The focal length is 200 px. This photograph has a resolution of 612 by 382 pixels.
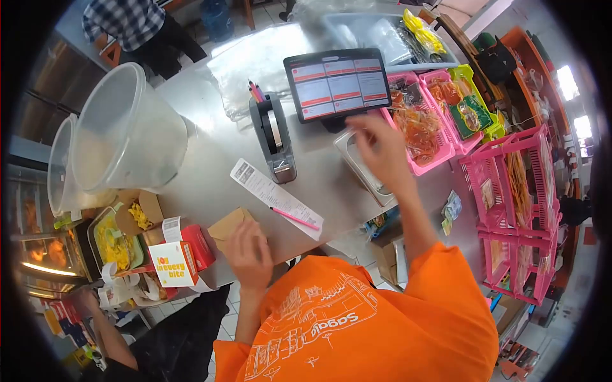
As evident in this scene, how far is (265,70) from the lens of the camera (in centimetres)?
45.5

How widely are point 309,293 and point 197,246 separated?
0.920ft

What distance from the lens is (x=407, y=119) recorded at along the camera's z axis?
18.91 inches

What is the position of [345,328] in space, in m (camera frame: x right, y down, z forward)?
(0.048, 0.176, 0.201)

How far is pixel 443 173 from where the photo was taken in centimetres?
53.0

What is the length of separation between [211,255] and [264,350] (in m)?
0.29

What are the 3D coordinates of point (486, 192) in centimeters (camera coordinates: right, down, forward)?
(68.1, 0.5, 51.4)

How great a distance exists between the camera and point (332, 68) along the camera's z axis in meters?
0.39

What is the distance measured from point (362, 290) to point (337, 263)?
0.17m

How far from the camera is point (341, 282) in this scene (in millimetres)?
322

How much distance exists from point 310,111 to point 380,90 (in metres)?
0.19

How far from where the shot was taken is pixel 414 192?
0.28 m

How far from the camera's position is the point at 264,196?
0.47 meters

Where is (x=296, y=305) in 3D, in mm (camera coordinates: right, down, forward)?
(-21, 215, 323)

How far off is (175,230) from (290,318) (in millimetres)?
333

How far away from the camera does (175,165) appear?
1.480 feet

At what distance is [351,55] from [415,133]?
0.28 metres

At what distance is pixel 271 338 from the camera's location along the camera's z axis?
0.25m
